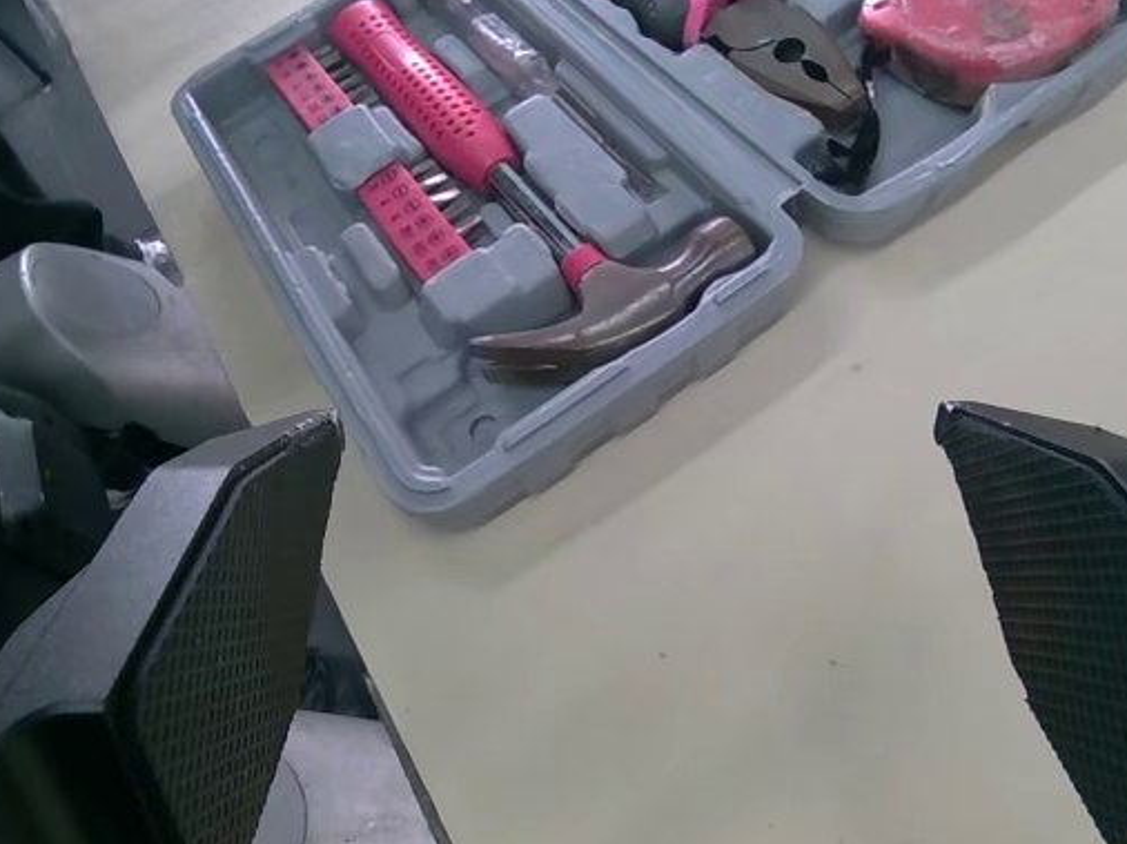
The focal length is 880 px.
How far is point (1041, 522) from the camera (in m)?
0.082
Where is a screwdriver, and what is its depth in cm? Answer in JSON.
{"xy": [513, 59], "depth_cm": 28.2}
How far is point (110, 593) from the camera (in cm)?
6.3
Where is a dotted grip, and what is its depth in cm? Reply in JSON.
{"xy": [408, 217], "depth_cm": 25.2}
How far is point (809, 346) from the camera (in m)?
0.221
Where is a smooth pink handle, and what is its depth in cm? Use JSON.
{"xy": [433, 103], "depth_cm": 27.3}
